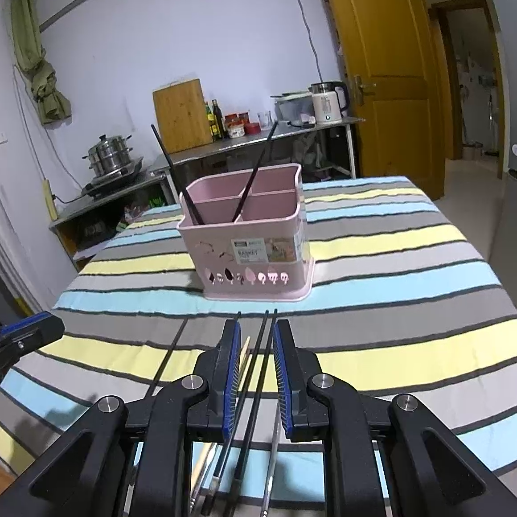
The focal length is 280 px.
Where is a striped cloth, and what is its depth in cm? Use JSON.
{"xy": [406, 307], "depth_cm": 26.5}
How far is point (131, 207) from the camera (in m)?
1.361
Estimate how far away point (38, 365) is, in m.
0.312
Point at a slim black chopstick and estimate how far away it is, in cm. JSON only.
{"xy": [240, 470], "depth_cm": 17.4}
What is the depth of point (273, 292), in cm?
33.3
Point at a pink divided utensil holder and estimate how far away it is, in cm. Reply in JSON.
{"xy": [257, 257], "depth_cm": 30.7}
